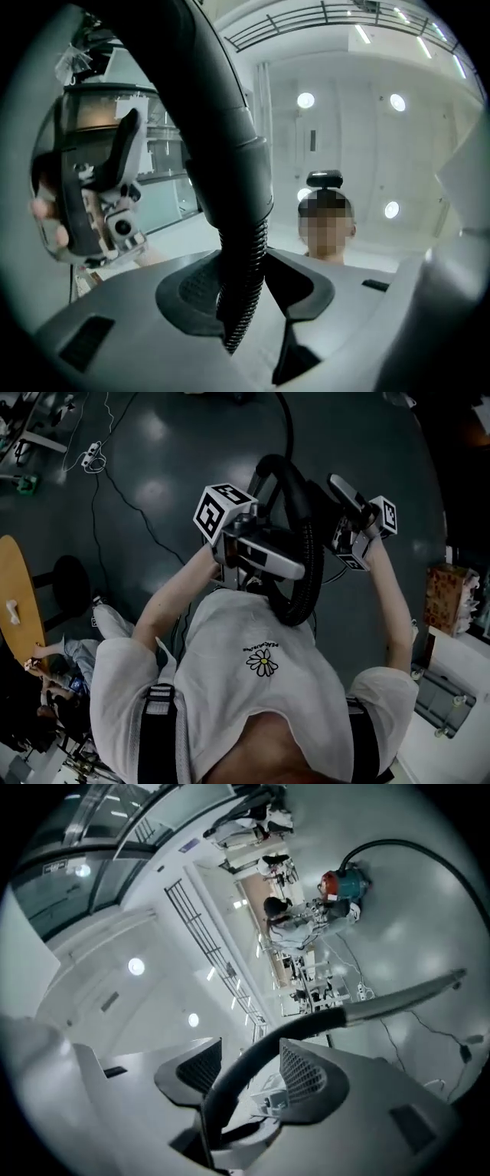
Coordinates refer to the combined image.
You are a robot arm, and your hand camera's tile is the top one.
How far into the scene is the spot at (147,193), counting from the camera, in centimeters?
179.2 centimeters.
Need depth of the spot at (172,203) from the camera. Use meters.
2.228 meters.
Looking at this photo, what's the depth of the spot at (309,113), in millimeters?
3175 millimeters.
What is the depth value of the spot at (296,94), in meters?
3.150 meters.
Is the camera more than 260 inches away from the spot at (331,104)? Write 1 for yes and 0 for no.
0
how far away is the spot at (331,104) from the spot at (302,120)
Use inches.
54.4 inches.
